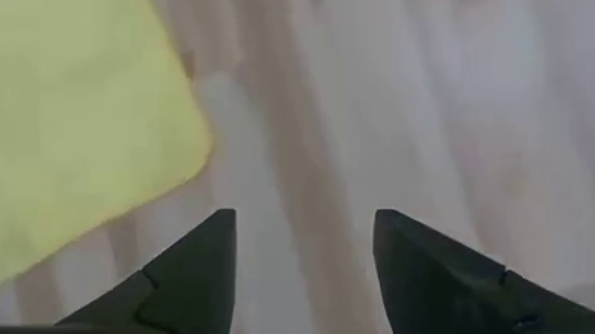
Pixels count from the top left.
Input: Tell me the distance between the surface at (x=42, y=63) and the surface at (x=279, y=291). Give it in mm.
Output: 246 mm.
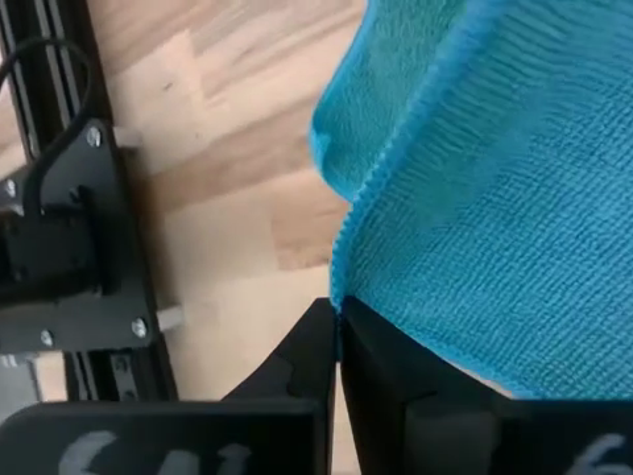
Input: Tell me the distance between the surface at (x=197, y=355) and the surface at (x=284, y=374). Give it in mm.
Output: 199 mm.
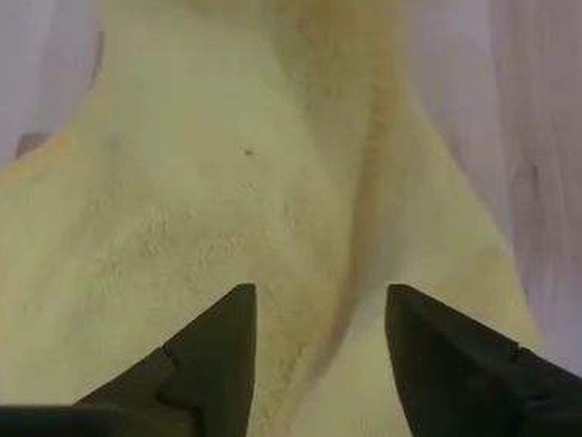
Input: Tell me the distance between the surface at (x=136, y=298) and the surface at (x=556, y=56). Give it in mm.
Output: 195 mm.
